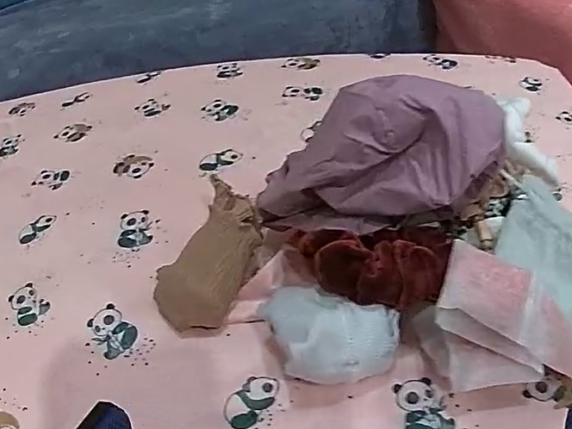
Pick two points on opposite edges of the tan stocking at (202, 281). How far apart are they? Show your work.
Real size ≈ 8.5 cm
Endpoints: (175, 330), (249, 198)
Apparent size = √((249 - 175)² + (330 - 198)²) = 151 px
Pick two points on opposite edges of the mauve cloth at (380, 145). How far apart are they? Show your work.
Real size ≈ 6.8 cm
Endpoints: (370, 78), (393, 224)
Apparent size = √((393 - 370)² + (224 - 78)²) = 148 px
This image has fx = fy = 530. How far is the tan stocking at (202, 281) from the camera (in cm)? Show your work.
Depth = focal length · real size / apparent size = 530 · 8.5 / 151 = 29.8 cm
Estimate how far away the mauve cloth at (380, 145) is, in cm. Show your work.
Depth = focal length · real size / apparent size = 530 · 6.8 / 148 = 24.4 cm
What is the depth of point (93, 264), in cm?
31.0
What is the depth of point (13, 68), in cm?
53.1
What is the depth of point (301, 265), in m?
0.286
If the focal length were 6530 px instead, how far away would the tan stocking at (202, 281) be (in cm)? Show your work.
Depth = focal length · real size / apparent size = 6530 · 8.5 / 151 = 367.6 cm
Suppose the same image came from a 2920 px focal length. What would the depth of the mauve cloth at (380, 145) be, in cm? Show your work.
Depth = focal length · real size / apparent size = 2920 · 6.8 / 148 = 134.2 cm
